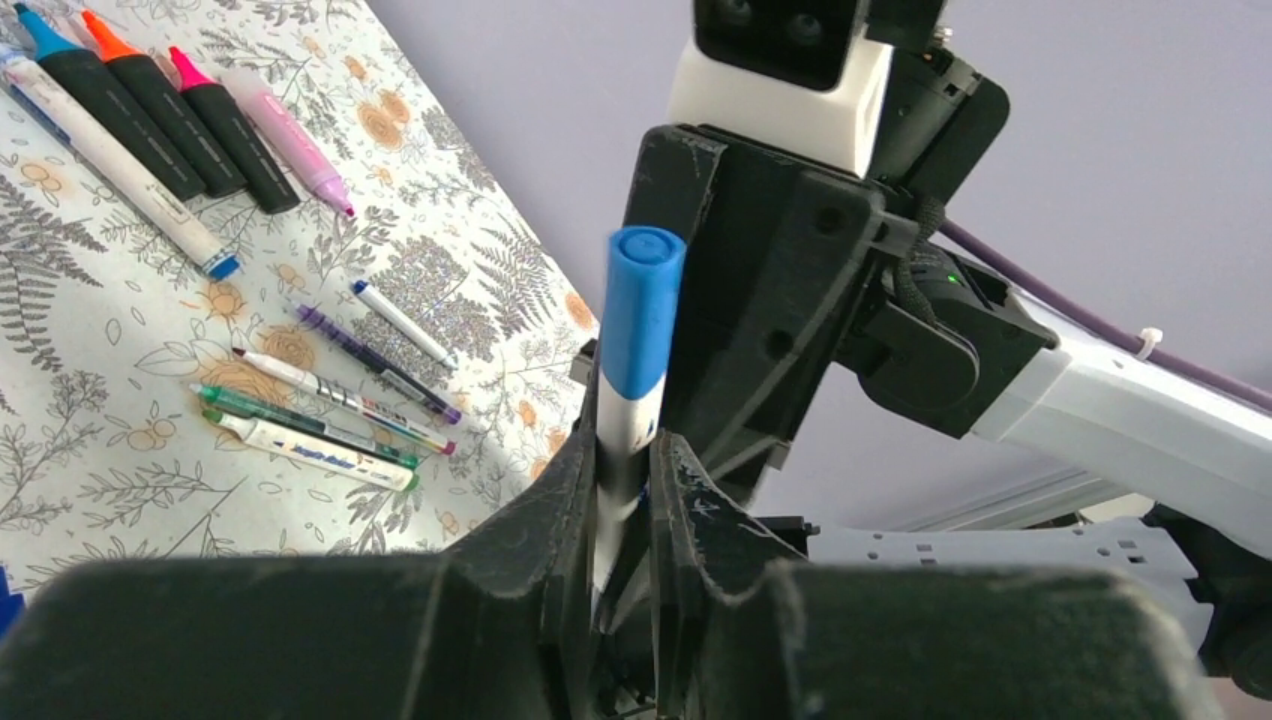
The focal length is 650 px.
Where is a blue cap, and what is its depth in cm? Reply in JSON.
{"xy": [647, 248], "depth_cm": 10.3}
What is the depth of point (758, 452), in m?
0.189
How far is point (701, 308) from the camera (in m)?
0.179
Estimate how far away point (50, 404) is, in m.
0.238
